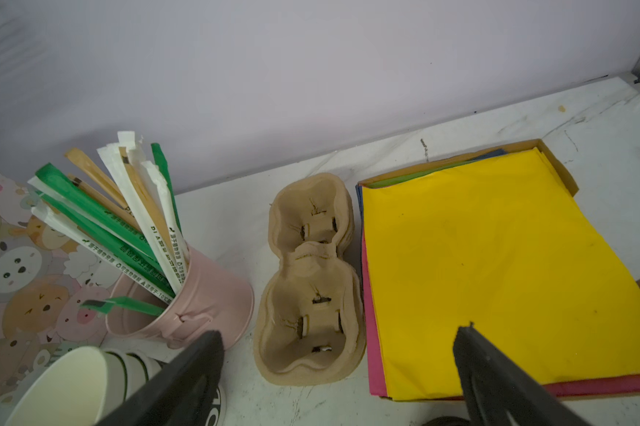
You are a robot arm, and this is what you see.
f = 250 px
### How far is the pink holder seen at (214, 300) beyond where the jaws currently end, along the gripper axis in centimetres?
12.9 cm

### sideways move needed to align with the yellow sheet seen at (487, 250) in centimetres?
right 13.9 cm

### In this wrist-cam shot, is the pink holder right of the fingers? Return a boolean.
false

